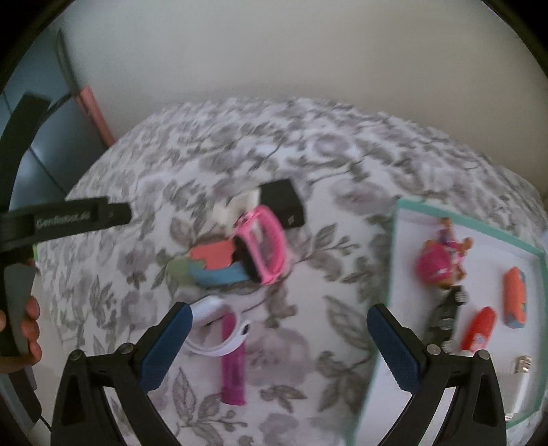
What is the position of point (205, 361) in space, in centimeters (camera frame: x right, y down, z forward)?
(-6.5, 10.6, 15.8)

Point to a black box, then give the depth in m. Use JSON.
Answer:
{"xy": [283, 202], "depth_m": 0.203}

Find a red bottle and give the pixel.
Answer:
(480, 329)

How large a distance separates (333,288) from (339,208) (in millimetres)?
93

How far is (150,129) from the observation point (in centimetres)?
48.7

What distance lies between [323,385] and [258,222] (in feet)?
0.511

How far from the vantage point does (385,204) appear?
0.220 m

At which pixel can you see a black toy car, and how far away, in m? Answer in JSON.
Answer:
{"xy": [445, 316], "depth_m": 0.120}

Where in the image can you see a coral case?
(514, 295)

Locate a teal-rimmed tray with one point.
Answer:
(394,257)

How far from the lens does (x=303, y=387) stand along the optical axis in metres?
0.139

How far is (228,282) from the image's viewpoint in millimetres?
188

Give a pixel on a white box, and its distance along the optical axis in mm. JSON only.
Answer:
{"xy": [236, 206], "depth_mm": 218}

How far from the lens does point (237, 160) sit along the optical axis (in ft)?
0.963

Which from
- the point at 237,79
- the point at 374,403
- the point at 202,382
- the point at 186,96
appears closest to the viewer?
the point at 374,403

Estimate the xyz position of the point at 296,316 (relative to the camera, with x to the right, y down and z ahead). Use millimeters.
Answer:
(16, 64, 172)

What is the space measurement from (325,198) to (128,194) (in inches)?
13.38

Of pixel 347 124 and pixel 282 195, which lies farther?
pixel 347 124

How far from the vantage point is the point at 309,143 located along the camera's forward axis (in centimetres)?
28.4

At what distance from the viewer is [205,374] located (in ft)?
0.496

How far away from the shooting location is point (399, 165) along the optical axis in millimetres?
251

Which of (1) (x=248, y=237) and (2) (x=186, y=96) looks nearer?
(1) (x=248, y=237)

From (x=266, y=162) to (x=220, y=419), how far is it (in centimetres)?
31.2
